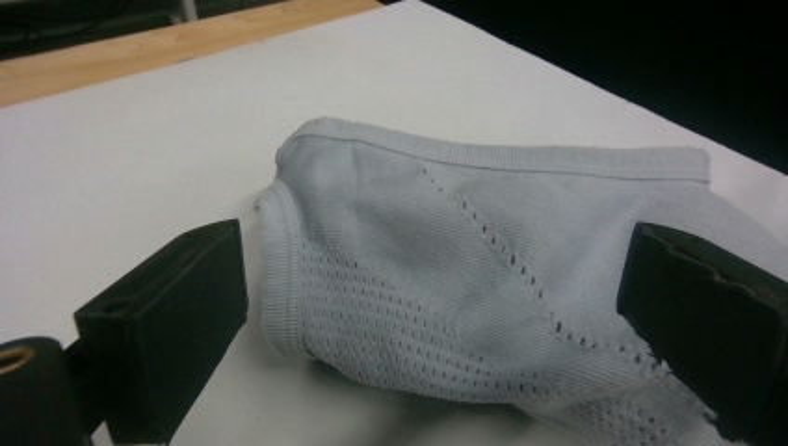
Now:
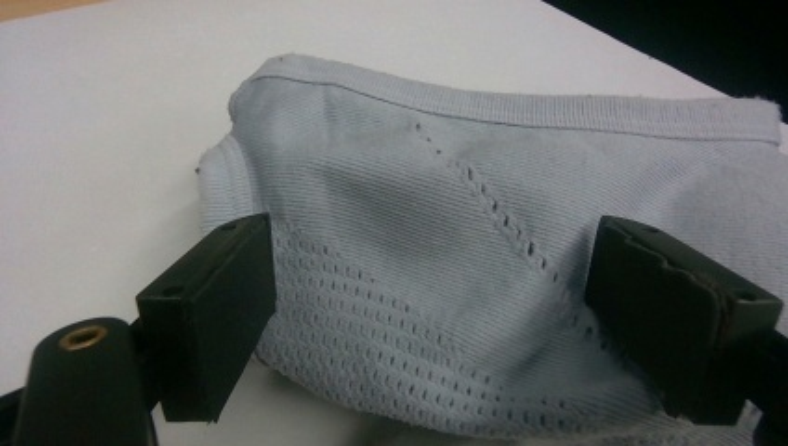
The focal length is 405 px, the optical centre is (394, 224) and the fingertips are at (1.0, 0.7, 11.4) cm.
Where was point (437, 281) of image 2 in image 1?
[442, 287]
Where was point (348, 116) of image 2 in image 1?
[371, 164]
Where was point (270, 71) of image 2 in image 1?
[308, 131]
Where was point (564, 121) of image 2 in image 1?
[535, 166]
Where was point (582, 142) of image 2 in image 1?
[550, 181]
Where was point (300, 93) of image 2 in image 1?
[333, 148]
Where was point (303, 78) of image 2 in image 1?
[335, 136]
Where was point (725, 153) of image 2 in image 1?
[661, 189]
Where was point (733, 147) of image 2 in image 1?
[667, 185]
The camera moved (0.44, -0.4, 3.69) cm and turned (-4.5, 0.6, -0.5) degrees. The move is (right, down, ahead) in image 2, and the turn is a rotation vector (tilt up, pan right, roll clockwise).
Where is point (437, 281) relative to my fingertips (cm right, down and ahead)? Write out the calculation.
Same point in image 1: (442, 287)
Lens distortion: small
Corrected for the turn = (442, 287) rotated by (4.5, -0.6, 0.5) degrees = (437, 255)
Shift in y = 255 − 281 = -26 px
Pixels from centre = 255 − 224 = 31 px
Depth = (focal length × move down − pixels from centre × move ahead) / shift = (405 × (-0.4) − 31 × 3.69) / (-26) = (-162 − 114.39) / (-26) = -276.39 / (-26) = 10.6 cm
Right of the camera = (x − centre x) × depth / focal length = (437 − 394) × 10.6 / 405 = 1.1 cm
Down from the camera = (y − centre y) × depth / focal length = (281 − 224) × 10.6 / 405 = 1.5 cm
From the fingertips = (right, down, depth) − fingertips = (1.1, 1.5, 10.6) − (1.0, 0.7, 11.4) = (0.1, 0.8, -0.8) cm
Would the fingertips close on that exact spot? yes
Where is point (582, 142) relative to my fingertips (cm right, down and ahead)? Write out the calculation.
Same point in image 1: (550, 181)
Lens distortion: small
Corrected for the turn = (550, 181) rotated by (4.5, -0.6, 0.5) degrees = (547, 150)
Shift in x = 547 − 582 = -35 px
Pixels from centre = 547 − 394 = 153 px
Depth = (focal length × move right − pixels from centre × move ahead) / shift = (405 × 0.44 − 153 × 3.69) / (-35) = (178.2 − 564.57) / (-35) = -386.37 / (-35) = 11.0 cm
Right of the camera = (x − centre x) × depth / focal length = (582 − 394) × 11.0 / 405 = 5.1 cm
Down from the camera = (y − centre y) × depth / focal length = (142 − 224) × 11.0 / 405 = -2.2 cm
From the fingertips = (right, down, depth) − fingertips = (5.1, -2.2, 11.0) − (1.0, 0.7, 11.4) = (4.1, -2.9, -0.4) cm
Would the fingertips close on that exact spot? no
